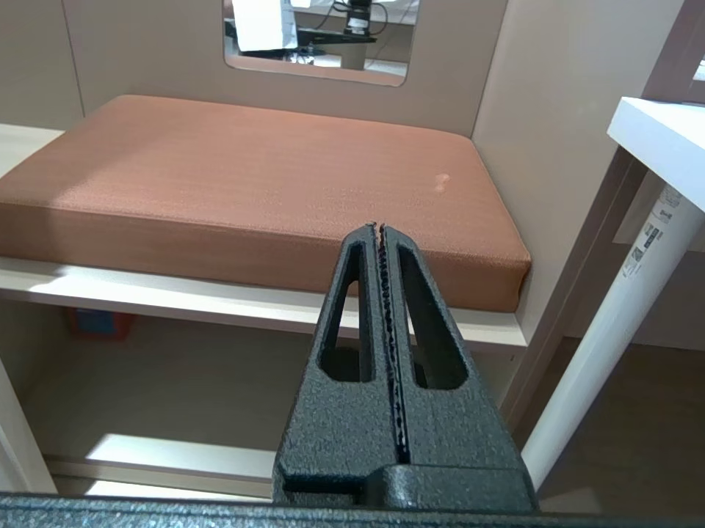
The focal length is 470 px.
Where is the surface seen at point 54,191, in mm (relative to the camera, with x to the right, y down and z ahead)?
(-359, -88, 542)

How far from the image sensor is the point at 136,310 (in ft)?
1.786

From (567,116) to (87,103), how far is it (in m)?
0.839

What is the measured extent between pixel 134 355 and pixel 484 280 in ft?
2.201

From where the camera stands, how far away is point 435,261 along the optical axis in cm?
57.0

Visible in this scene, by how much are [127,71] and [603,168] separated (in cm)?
81.0

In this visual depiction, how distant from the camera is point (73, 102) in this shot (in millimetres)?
864

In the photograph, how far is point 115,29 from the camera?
0.802 m

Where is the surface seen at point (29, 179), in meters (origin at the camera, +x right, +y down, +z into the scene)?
(-0.399, -0.104, 0.553)

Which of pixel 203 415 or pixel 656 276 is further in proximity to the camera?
pixel 203 415

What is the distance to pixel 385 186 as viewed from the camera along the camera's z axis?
66.3cm

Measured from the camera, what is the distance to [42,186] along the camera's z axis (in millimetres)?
546

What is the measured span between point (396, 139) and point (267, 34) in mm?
305

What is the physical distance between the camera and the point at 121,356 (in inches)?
34.24

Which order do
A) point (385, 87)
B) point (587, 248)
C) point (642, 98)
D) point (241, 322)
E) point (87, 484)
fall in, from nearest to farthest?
point (642, 98) < point (587, 248) < point (241, 322) < point (87, 484) < point (385, 87)

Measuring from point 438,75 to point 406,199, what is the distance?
0.347 metres

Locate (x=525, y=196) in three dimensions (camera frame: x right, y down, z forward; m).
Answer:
(0.226, -0.088, 0.622)

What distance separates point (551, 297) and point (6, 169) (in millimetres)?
835

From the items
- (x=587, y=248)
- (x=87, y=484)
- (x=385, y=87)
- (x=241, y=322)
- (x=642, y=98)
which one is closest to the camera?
(x=642, y=98)

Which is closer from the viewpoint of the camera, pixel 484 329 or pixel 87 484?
pixel 484 329

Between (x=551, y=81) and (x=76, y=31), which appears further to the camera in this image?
(x=76, y=31)

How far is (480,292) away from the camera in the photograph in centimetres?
59.2

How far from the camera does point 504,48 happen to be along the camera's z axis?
0.781m
